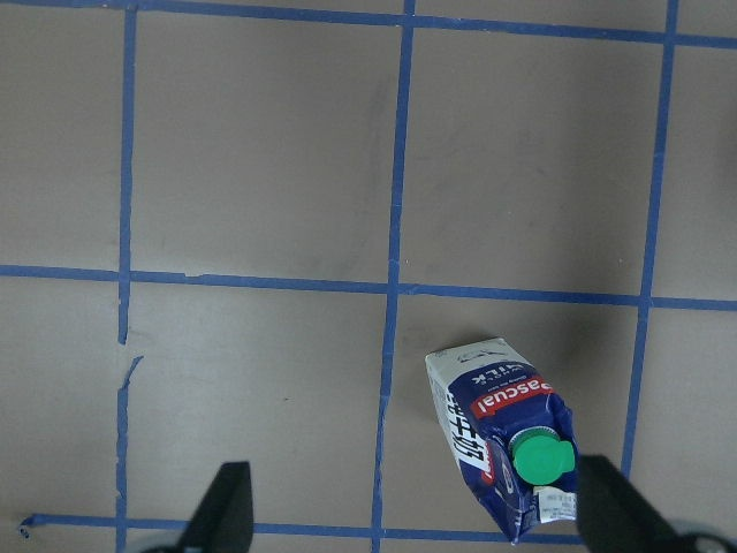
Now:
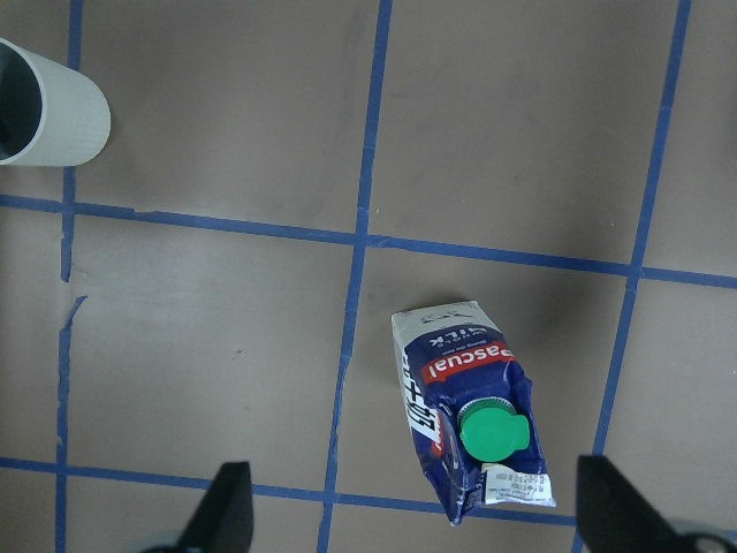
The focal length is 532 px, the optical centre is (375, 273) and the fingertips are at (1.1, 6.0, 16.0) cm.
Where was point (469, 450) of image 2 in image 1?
[523, 475]
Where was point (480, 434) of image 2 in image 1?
[531, 461]
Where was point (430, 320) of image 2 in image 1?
[466, 360]
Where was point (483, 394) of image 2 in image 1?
[530, 424]
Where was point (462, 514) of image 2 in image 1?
[520, 534]
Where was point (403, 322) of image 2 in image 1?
[439, 362]
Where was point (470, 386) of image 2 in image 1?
[517, 418]
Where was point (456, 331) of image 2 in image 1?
[495, 368]
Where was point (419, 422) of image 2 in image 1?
[467, 454]
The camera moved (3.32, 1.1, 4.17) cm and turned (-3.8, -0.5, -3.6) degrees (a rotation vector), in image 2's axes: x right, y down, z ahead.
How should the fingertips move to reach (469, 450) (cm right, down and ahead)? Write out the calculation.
Match in image 1: (523, 475)
Lens distortion: small
Corrected for the turn = (523, 475) rotated by (3.8, 0.5, 3.6) degrees = (513, 445)
Shift in x = 513 - 469 = 44 px
Pixels from centre = 513 - 375 = 138 px
Depth = (focal length * move right - pixels from centre * move ahead) / shift = (532 * 3.32 - 138 * 4.17) / 44 = (1766.24 - 575.46) / 44 = 1190.78 / 44 = 27.1 cm
Right of the camera = (x - centre x) * depth / focal length = (469 - 375) * 27.1 / 532 = 4.8 cm
Down from the camera = (y - centre y) * depth / focal length = (450 - 273) * 27.1 / 532 = 9.0 cm
From the fingertips = (right, down, depth) - fingertips = (4.8, 9.0, 27.1) - (1.1, 6.0, 16.0) = (3.7, 3.0, 11.1) cm
Is that point where the fingertips would close? no
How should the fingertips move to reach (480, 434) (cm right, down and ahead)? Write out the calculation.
Match in image 1: (531, 461)
Lens distortion: small
Corrected for the turn = (531, 461) rotated by (3.8, 0.5, 3.6) degrees = (522, 432)
Shift in x = 522 - 480 = 42 px
Pixels from centre = 522 - 375 = 147 px
Depth = (focal length * move right - pixels from centre * move ahead) / shift = (532 * 3.32 - 147 * 4.17) / 42 = (1766.24 - 612.99) / 42 = 1153.25 / 42 = 27.5 cm
Right of the camera = (x - centre x) * depth / focal length = (480 - 375) * 27.5 / 532 = 5.4 cm
Down from the camera = (y - centre y) * depth / focal length = (434 - 273) * 27.5 / 532 = 8.3 cm
From the fingertips = (right, down, depth) - fingertips = (5.4, 8.3, 27.5) - (1.1, 6.0, 16.0) = (4.3, 2.3, 11.5) cm
Is that point where the fingertips would close? no
